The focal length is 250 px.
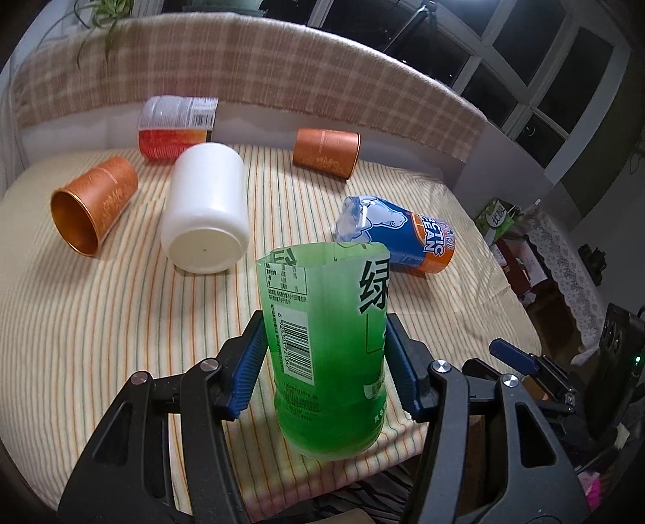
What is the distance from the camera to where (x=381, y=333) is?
0.316 feet

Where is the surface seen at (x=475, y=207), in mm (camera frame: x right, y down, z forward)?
(498, -160, 689)

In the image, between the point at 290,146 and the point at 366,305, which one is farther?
the point at 290,146

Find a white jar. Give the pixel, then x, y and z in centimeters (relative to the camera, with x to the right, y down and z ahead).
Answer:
[206,209], at (-7.7, -3.1, 15.0)

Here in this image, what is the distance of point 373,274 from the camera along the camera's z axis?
0.09 metres

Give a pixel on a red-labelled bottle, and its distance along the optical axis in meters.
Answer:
(177, 124), 0.213 meters

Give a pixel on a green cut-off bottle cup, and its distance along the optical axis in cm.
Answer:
(327, 343), 9.0 cm

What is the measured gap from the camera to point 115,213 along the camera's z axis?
0.527ft

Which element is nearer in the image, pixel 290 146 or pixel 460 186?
pixel 290 146

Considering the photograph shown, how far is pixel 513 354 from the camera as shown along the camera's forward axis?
0.558 ft

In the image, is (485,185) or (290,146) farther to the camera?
(485,185)

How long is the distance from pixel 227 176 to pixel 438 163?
479 mm

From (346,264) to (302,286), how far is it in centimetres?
1.8

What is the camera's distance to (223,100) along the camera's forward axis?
27.5cm

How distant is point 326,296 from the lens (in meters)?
0.09

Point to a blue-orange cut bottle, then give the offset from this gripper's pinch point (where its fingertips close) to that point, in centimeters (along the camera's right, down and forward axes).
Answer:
[399, 237], offset (7.3, -5.3, 9.7)

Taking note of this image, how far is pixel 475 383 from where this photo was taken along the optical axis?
0.228ft

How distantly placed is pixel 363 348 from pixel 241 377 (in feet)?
0.16

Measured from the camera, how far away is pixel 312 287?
0.287ft

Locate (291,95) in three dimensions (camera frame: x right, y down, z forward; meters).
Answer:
(-0.045, -0.229, 0.299)

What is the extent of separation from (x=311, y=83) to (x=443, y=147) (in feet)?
1.01
